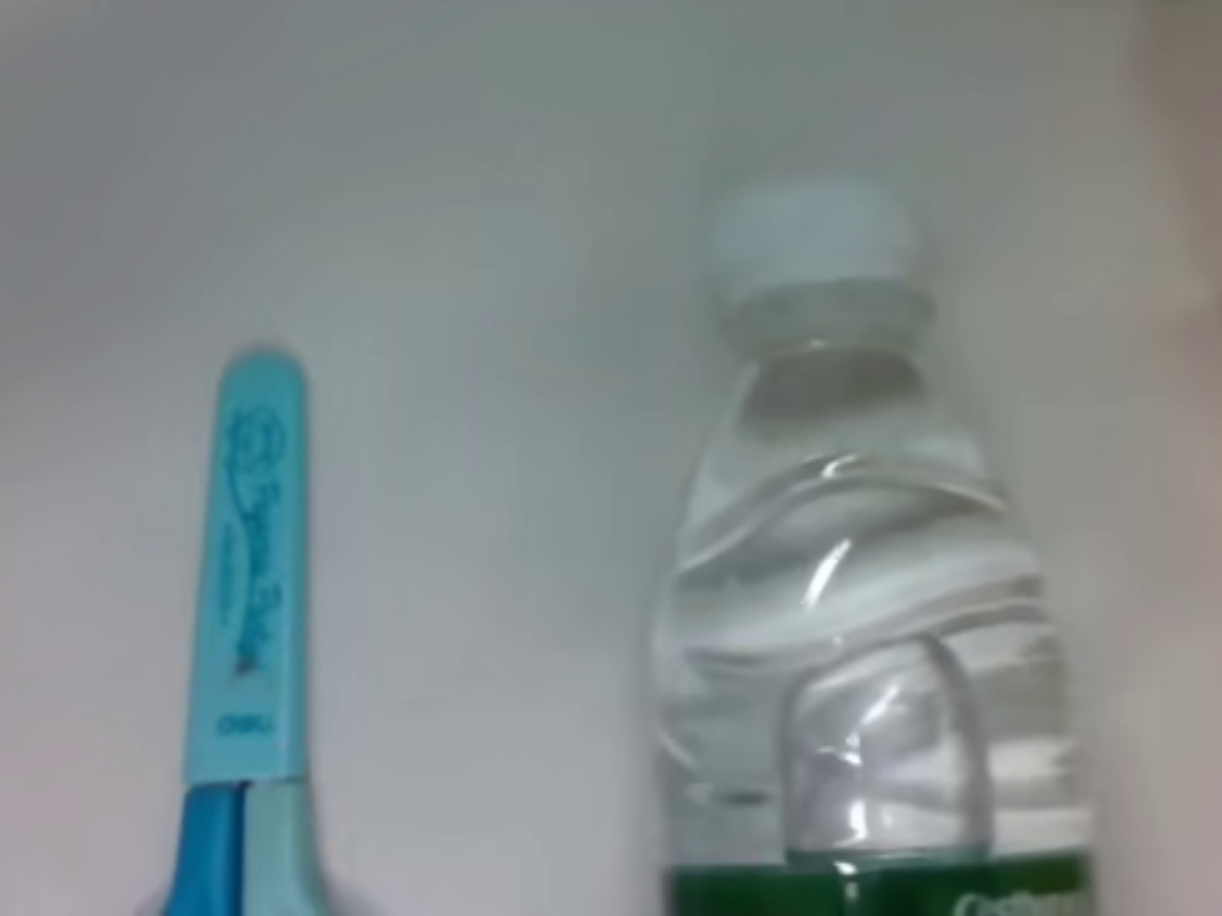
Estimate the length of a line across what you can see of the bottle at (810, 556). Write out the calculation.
Real size ≈ 5.3 cm
Opposite edges: (675, 567), (1024, 541)
Apparent size = √((1024 - 675)² + (567 - 541)²) = 350 px
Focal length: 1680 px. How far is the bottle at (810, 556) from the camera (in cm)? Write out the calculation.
Distance = focal length × real size / apparent size = 1680 × 5.3 / 350 = 25.4 cm
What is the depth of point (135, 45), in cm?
30.4
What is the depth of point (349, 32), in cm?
30.5
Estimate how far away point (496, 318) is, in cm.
28.7
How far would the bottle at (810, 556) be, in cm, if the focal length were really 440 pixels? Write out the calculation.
Distance = focal length × real size / apparent size = 440 × 5.3 / 350 = 6.7 cm
